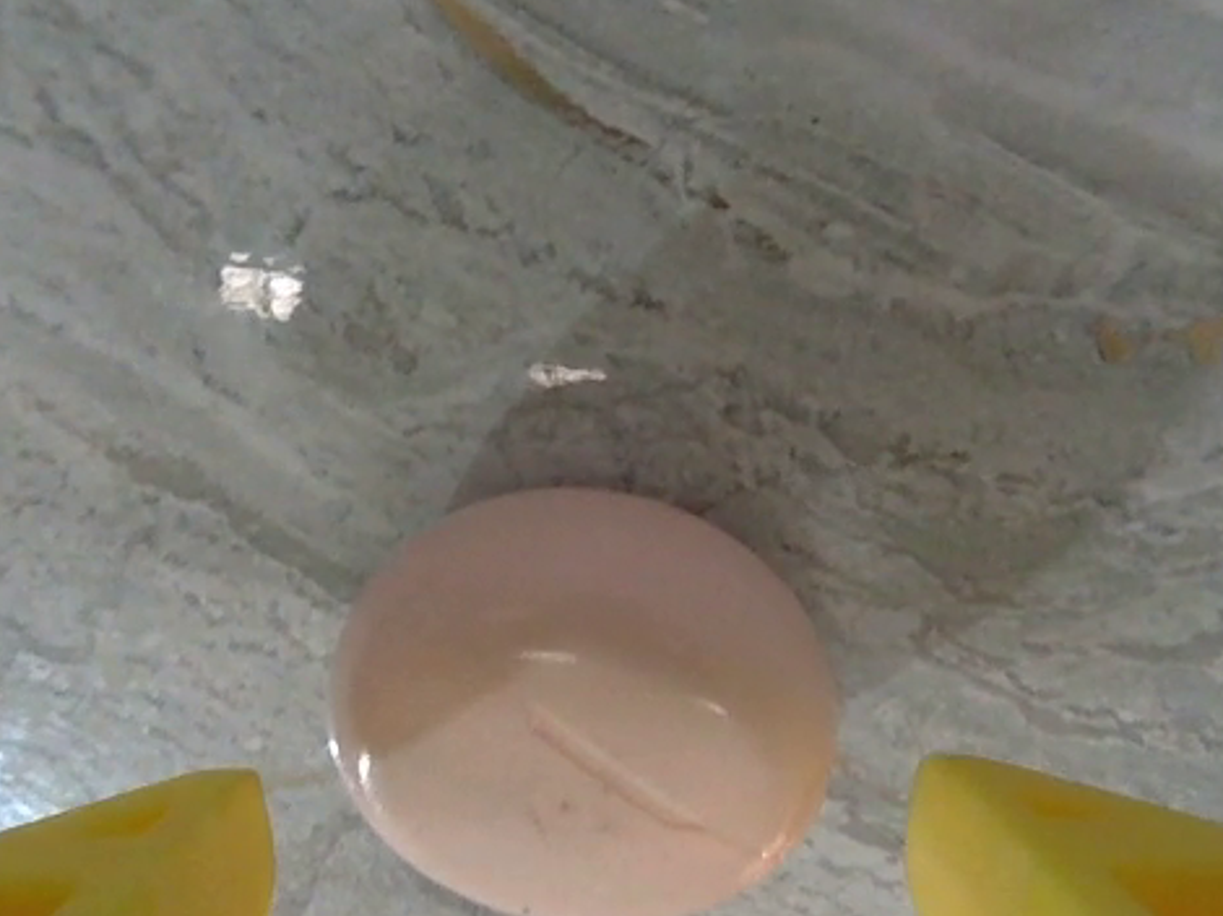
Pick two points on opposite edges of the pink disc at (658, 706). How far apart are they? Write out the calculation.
Physical size ≈ 4.8 cm
Endpoints: (331, 706), (836, 706)
Size in the image = 836 − 331 = 505 px
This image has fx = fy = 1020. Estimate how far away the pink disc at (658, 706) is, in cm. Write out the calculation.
Distance from the camera = focal length × physical size ÷ size in the image = 1020 × 4.8 ÷ 505 = 9.7 cm
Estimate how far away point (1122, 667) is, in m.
0.104
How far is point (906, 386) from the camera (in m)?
0.092
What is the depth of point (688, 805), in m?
0.093
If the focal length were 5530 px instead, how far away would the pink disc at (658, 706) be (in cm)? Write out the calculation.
Distance from the camera = focal length × physical size ÷ size in the image = 5530 × 4.8 ÷ 505 = 52.6 cm
